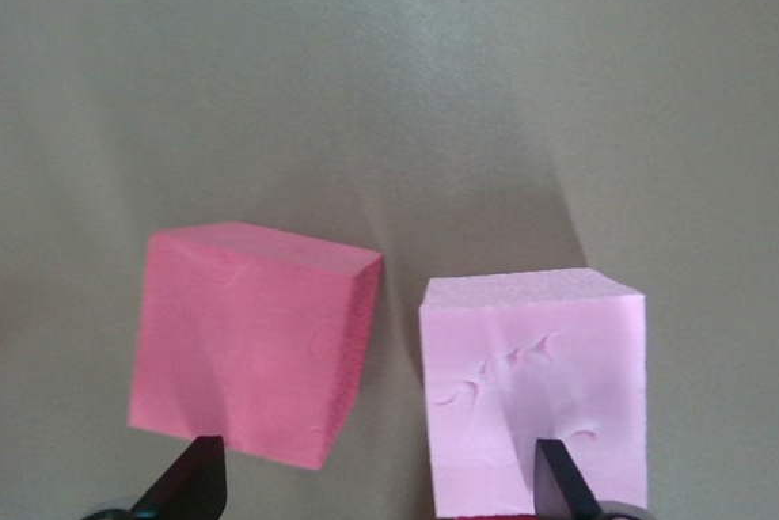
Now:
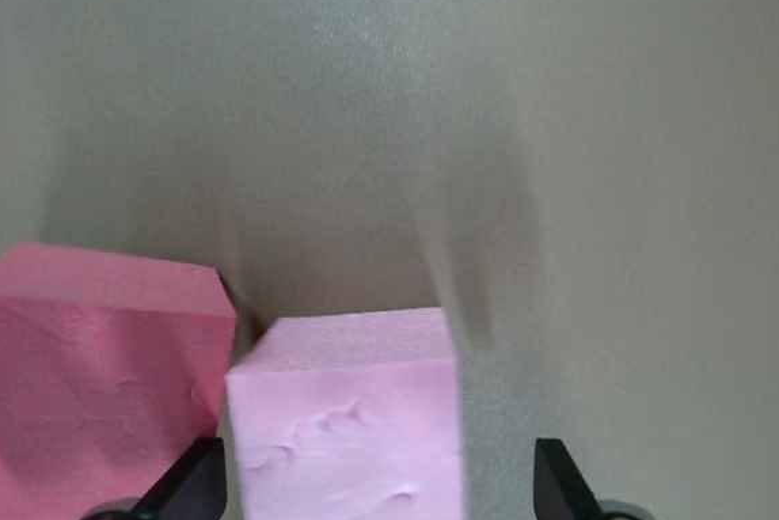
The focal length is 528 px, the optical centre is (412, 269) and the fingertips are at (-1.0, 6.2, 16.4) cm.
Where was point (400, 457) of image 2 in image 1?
[585, 394]
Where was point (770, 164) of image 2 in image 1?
out of view
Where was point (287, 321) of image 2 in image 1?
[439, 280]
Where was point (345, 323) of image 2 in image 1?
[500, 280]
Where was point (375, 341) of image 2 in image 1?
[545, 288]
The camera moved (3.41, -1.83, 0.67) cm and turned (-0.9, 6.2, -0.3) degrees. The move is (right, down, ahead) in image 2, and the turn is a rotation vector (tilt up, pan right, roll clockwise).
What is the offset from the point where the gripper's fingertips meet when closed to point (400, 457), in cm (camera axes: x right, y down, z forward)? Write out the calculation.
In image 1: (585, 394)
Lens distortion: small
With the camera's turn undone = (585, 394) rotated by (0.9, -6.2, 0.3) degrees = (523, 383)
Parallax in x = 523 - 400 = 123 px
Pixels from centre = 523 - 412 = 111 px
Depth = (focal length * move right - pixels from centre * move ahead) / parallax = (528 * 3.41 - 111 * 0.67) / 123 = (1800.48 - 74.37) / 123 = 1726.11 / 123 = 14.0 cm
Right of the camera = (x - centre x) * depth / focal length = (400 - 412) * 14.0 / 528 = -0.3 cm
Down from the camera = (y - centre y) * depth / focal length = (457 - 269) * 14.0 / 528 = 5.0 cm
From the fingertips = (right, down, depth) - fingertips = (-0.3, 5.0, 14.0) - (-1.0, 6.2, 16.4) = (0.7, -1.2, -2.4) cm
Would the fingertips close on that exact spot? maybe
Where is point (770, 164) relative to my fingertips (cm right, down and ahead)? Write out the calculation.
In image 1: out of view, so can't triangulate
Estimated depth ≈ 18.8 cm
Right of the camera ≈ 12.9 cm
Down from the camera ≈ -3.8 cm
From the fingertips = (right, down, depth) - fingertips = (12.9, -3.8, 18.8) - (-1.0, 6.2, 16.4) = (13.9, -10.0, 2.4) cm
Would the fingertips close on that exact spot? no
